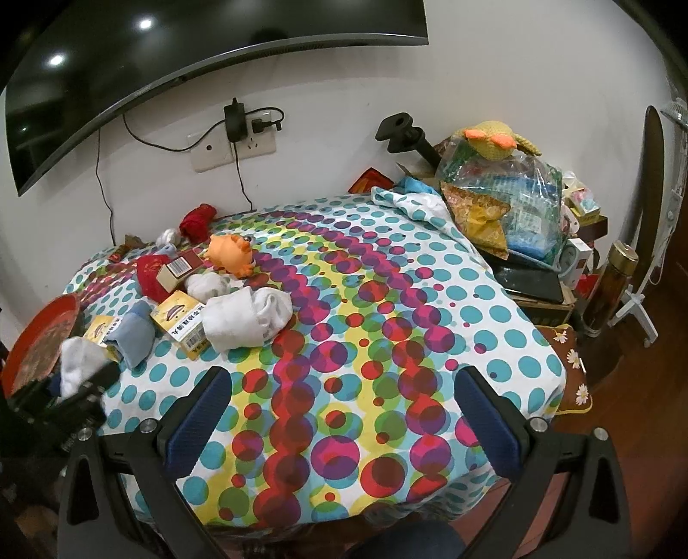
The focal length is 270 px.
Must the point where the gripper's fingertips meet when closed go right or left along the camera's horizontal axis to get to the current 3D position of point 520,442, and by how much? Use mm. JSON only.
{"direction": "right", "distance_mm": 52}

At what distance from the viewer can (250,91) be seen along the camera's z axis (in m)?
0.361

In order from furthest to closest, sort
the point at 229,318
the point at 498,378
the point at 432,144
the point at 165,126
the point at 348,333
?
the point at 432,144, the point at 165,126, the point at 348,333, the point at 229,318, the point at 498,378

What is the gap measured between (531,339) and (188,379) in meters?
0.338

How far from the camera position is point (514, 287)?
0.353 meters

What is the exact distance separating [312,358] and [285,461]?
0.095 metres

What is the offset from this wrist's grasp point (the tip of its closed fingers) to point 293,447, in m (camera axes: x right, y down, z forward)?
(-0.037, 0.076, 0.038)

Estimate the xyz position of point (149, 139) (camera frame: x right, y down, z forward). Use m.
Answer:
(-0.392, -0.311, 0.362)

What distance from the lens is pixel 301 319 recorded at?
0.268 metres

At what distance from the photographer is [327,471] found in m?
0.151

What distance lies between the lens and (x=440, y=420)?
171 mm

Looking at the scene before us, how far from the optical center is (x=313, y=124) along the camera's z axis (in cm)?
42.7

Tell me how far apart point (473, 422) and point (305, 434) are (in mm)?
130

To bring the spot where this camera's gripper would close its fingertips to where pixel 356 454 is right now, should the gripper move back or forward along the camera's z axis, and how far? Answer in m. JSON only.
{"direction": "forward", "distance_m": 0.031}

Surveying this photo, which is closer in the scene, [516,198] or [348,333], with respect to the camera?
[348,333]

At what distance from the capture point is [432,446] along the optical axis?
0.156 metres

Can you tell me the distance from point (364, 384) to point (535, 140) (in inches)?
29.05

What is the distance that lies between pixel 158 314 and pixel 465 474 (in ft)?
1.091

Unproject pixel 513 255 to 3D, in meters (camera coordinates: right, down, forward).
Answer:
(0.289, -0.063, 0.380)

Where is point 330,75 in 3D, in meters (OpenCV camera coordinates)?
(-0.022, -0.398, 0.366)

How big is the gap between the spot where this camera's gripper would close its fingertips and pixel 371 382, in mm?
87

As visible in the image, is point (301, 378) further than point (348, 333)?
No

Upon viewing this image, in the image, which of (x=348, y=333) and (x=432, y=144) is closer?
(x=348, y=333)

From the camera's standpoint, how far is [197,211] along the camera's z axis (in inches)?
17.18

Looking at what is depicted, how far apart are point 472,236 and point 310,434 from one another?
34.7cm

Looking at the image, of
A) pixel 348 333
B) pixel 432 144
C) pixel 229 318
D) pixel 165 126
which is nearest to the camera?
pixel 229 318

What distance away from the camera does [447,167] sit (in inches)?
16.88
